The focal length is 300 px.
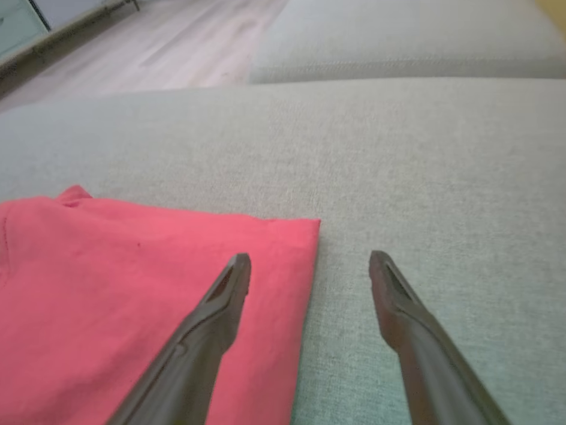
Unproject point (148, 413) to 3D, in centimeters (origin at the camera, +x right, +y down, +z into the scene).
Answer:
(-2.6, 3.8, 5.4)

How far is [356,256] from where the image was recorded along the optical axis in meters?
0.178

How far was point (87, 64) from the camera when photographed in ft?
6.214

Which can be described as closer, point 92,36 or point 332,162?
point 332,162

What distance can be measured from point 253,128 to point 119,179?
13.1cm

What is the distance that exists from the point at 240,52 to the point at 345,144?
60.54 inches

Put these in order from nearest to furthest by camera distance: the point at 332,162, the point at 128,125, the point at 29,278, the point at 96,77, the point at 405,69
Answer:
the point at 29,278 < the point at 332,162 < the point at 128,125 < the point at 405,69 < the point at 96,77

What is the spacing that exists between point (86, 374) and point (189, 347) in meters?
0.110

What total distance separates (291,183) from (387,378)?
0.486 feet

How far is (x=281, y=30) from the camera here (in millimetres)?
585

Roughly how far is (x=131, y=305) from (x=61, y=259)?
0.061 metres

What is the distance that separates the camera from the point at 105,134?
1.141 feet

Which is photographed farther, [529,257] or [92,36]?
[92,36]

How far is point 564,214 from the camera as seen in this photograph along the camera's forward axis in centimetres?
17.3

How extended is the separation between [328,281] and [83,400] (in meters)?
0.135

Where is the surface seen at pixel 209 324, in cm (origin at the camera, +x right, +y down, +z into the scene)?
(-1.9, 2.9, 7.6)

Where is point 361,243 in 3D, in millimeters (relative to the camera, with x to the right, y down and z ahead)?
(50, 20, 183)

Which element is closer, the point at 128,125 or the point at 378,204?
the point at 378,204

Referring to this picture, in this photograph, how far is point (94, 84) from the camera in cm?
162.5

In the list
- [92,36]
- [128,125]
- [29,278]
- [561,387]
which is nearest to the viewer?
[561,387]

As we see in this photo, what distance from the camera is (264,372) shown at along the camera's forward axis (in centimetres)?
13.0

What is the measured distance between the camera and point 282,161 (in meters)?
0.250

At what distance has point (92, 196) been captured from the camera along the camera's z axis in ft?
0.881
